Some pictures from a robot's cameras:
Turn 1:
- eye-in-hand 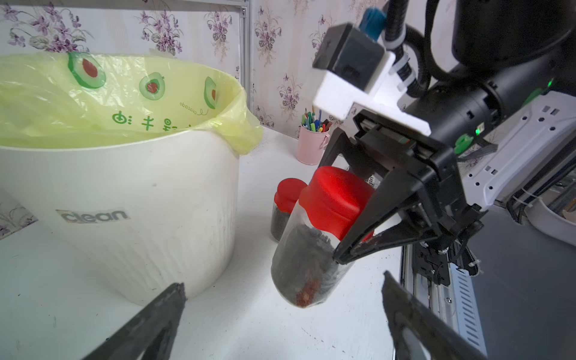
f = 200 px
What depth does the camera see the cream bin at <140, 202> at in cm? 18.3cm.
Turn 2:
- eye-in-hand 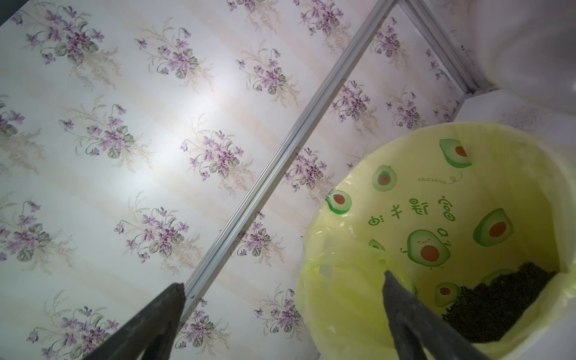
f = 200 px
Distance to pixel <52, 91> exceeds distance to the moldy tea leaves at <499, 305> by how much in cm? 11.1cm.
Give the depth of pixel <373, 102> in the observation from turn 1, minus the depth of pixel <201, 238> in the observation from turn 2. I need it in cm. -35.4cm.
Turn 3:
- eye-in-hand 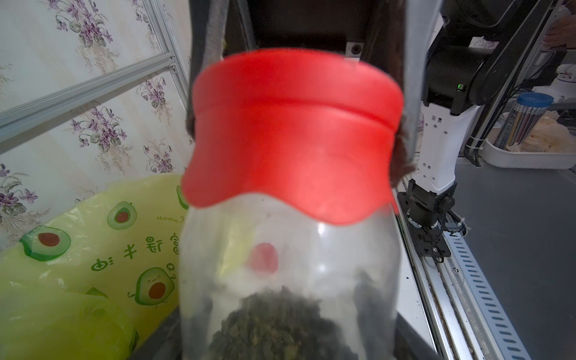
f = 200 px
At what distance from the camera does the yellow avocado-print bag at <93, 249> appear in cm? 29.5cm.
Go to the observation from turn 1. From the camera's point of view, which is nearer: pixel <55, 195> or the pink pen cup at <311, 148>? Pixel <55, 195>.
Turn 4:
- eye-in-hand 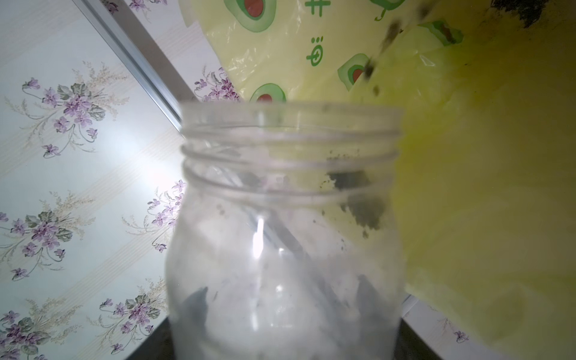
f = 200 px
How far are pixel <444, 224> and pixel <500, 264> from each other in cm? 3.4cm.
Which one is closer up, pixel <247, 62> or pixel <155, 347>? Pixel <155, 347>.
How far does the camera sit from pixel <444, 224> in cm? 12.8cm.
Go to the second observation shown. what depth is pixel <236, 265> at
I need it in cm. 48.9cm.
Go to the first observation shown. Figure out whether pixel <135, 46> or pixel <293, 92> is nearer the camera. Pixel <135, 46>.
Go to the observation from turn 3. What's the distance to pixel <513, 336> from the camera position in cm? 36.1cm.
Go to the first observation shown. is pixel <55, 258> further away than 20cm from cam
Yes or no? Yes.
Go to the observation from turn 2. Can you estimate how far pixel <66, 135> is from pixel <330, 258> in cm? 55.0cm.
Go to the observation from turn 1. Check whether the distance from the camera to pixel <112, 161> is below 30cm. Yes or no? Yes.
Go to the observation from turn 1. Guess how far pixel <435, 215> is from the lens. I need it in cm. 14.2cm.
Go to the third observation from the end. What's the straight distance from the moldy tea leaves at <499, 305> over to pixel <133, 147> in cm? 69.3cm.
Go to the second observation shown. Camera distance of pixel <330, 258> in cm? 28.7cm.
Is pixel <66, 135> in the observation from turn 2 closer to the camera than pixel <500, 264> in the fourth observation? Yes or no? No.
